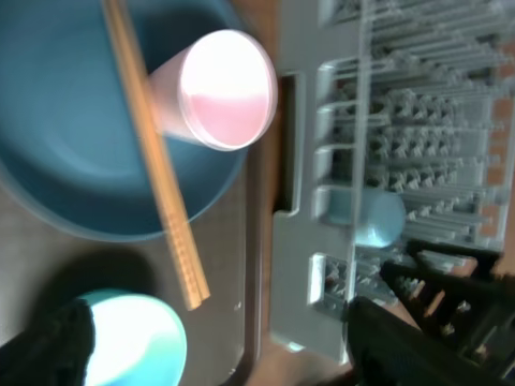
| move to the dark blue plate at column 45, row 105 in tool frame (cm) | left by 12 / up by 2 / forward by 17 |
| EE-frame delta to the light blue cup at column 141, row 341 (cm) | left by 7 / down by 18 / forward by 15 |
| the pale pink cup at column 215, row 89 forward separation from the gripper tips along the tool axis (cm) | 17 |
| Image up/down needed from the tool axis for the pale pink cup at column 215, row 89 | up |
